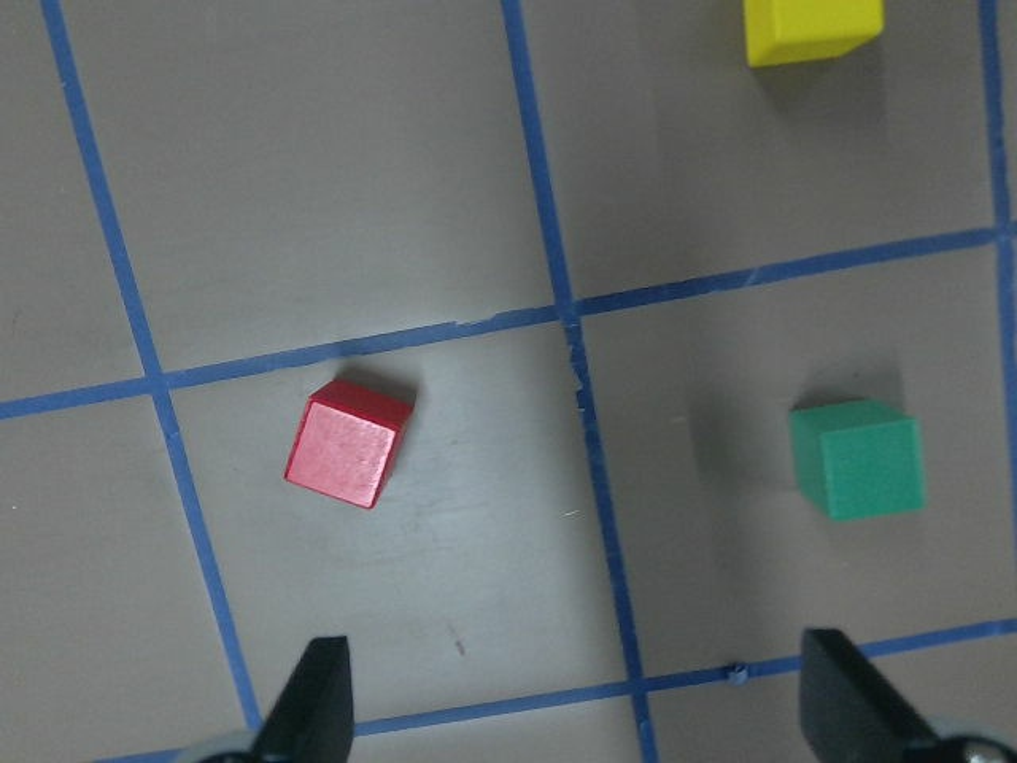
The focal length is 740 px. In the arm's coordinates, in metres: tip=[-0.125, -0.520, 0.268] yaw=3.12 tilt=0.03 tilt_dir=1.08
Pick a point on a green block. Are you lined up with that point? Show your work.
Green block: at (860, 468)
Where the gripper would land: (543, 420)
Gap right in the picture: about 0.159 m
Gap up in the picture: about -0.018 m
Picture right, in the arm's axes = (cos(yaw), sin(yaw)) = (cos(3.12), sin(3.12)) = (-1.000, 0.022)
Picture up, in the arm's axes = (-sin(yaw), cos(yaw)) = (-0.022, -1.000)
Move = gap right * picture right + gap up * picture up = 0.159 * (-1.000, 0.022) + (-0.018) * (-0.022, -1.000) = (-0.159, 0.021) m
New position = tip + move = (-0.125, -0.520) + (-0.159, 0.021) = (-0.284, -0.499) m
Length of the move = sqrt((-0.159)^2 + 0.021^2) = 0.160 m
Lined up (within 0.02 m)? 0.160 >= 0.02, so no
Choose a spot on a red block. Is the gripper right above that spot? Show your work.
Red block: at (351, 425)
Where the gripper would land: (543, 420)
Gap right in the picture: about -0.099 m
Gap up in the picture: about 0.009 m
Picture right, in the arm's axes = (cos(yaw), sin(yaw)) = (cos(3.12), sin(3.12)) = (-1.000, 0.022)
Picture up, in the arm's axes = (-sin(yaw), cos(yaw)) = (-0.022, -1.000)
Move = gap right * picture right + gap up * picture up = -0.099 * (-1.000, 0.022) + 0.009 * (-0.022, -1.000) = (0.099, -0.011) m
New position = tip + move = (-0.125, -0.520) + (0.099, -0.011) = (-0.026, -0.531) m
Length of the move = sqrt(0.099^2 + (-0.011)^2) = 0.100 m
Lined up (within 0.02 m)? 0.100 >= 0.02, so no
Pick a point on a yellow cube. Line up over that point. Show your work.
Yellow cube: at (785, 30)
Where the gripper would land: (543, 420)
Gap right in the picture: about 0.113 m
Gap up in the picture: about 0.192 m
Picture right, in the arm's axes = (cos(yaw), sin(yaw)) = (cos(3.12), sin(3.12)) = (-1.000, 0.022)
Picture up, in the arm's axes = (-sin(yaw), cos(yaw)) = (-0.022, -1.000)
Move = gap right * picture right + gap up * picture up = 0.113 * (-1.000, 0.022) + 0.192 * (-0.022, -1.000) = (-0.117, -0.190) m
New position = tip + move = (-0.125, -0.520) + (-0.117, -0.190) = (-0.242, -0.710) m
Length of the move = sqrt((-0.117)^2 + (-0.190)^2) = 0.223 m
Lined up already (within 0.02 m)? 0.223 >= 0.02, so no
